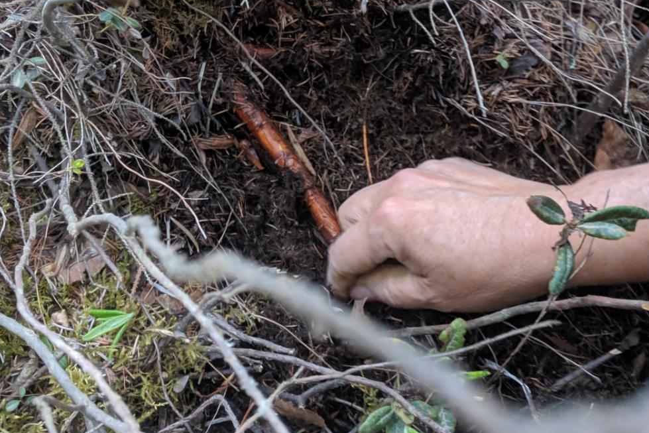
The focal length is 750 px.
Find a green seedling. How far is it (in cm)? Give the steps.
Position in the image: (585, 227)
Edge pixels: (556, 244), (643, 207)
Apparent size = √((643 − 556)² + (244 − 207)²) = 95 px
Actual size ≈ 4.9 cm
Distance = focal length × actual size / apparent size = 750 × 4.9 / 95 = 38.7 cm
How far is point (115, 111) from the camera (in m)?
0.50
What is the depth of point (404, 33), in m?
0.54
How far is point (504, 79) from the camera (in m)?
0.53
